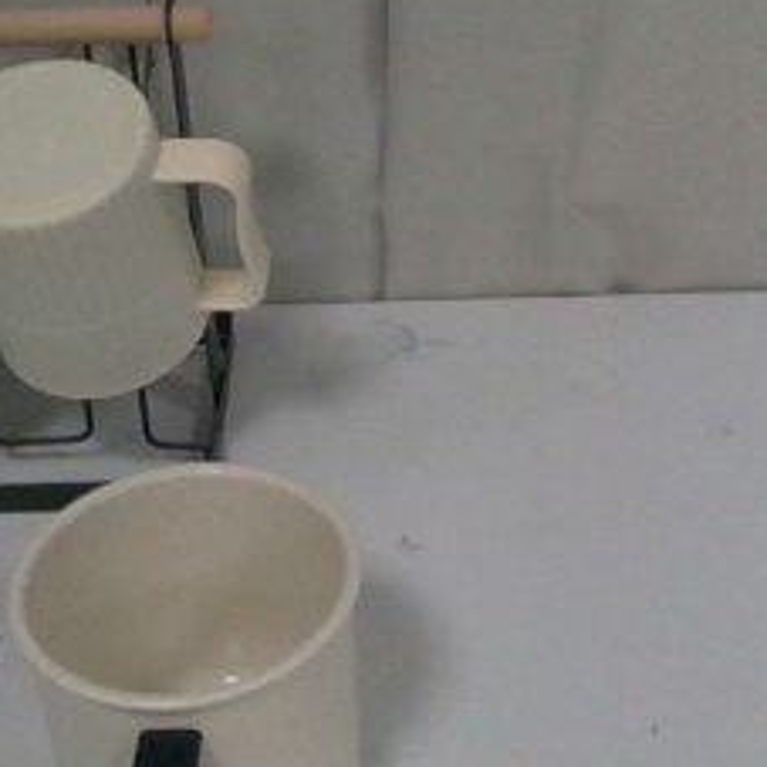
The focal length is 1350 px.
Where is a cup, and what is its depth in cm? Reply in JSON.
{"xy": [184, 603], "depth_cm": 42.2}
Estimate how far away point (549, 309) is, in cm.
62.3
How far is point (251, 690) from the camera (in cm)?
32.1
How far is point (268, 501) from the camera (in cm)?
39.0
